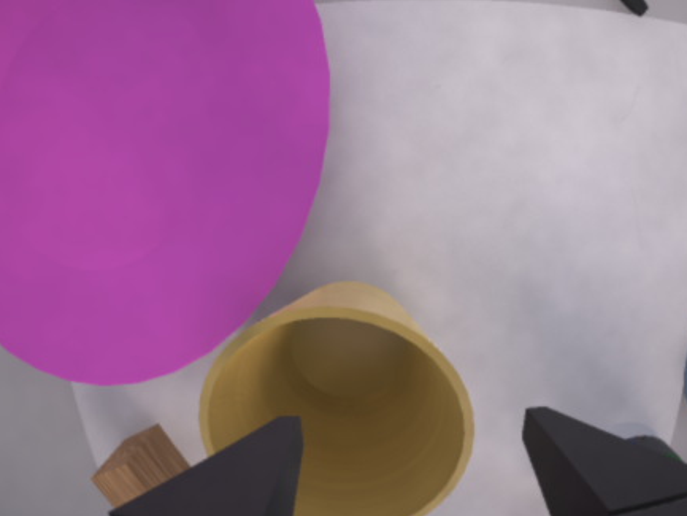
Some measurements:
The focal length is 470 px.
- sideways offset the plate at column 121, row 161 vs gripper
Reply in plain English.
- Roughly 5.0in left.
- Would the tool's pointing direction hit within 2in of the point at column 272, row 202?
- Nope.
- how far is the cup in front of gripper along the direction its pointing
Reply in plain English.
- 3.2in.
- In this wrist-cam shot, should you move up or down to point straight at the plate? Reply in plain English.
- I'd say up.
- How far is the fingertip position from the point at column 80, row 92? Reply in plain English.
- 8.3in, roughly.
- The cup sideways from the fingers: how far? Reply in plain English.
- 0.9in left, approximately.
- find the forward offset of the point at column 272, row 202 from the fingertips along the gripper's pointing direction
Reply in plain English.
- That'd be 3.1in.
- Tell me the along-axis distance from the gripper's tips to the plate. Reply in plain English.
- Close to 3.8in.
